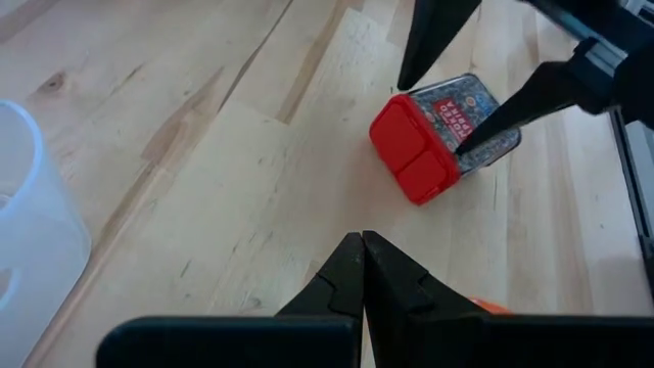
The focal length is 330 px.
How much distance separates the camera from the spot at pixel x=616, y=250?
The depth is 27.6 cm.
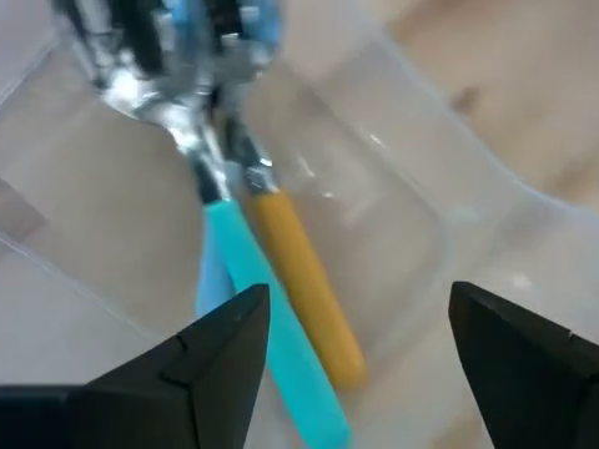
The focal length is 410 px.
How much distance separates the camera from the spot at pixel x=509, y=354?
The depth is 7.5 cm.
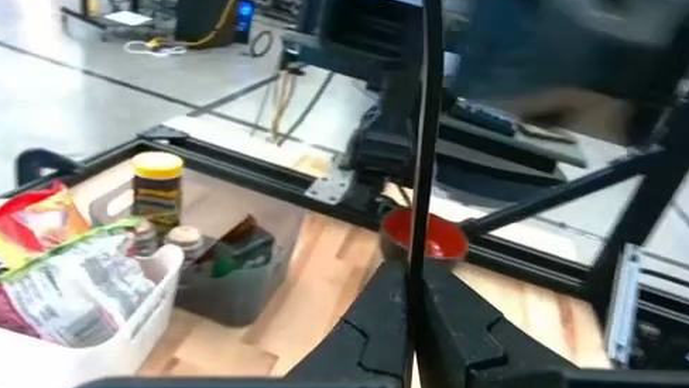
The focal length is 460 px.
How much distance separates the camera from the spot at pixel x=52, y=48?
The depth is 379.8 cm.
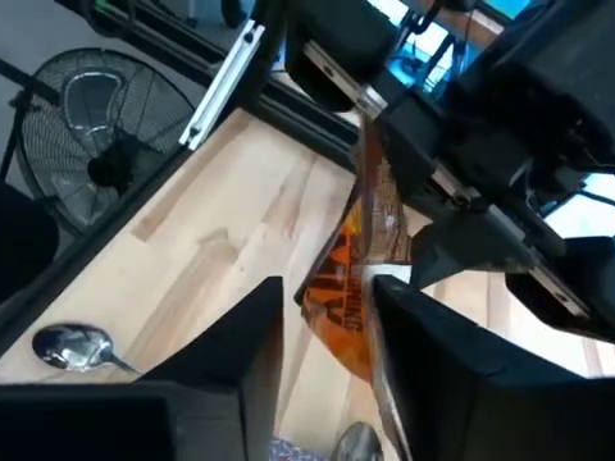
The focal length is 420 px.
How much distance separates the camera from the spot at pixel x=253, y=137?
The depth is 49.9 cm.
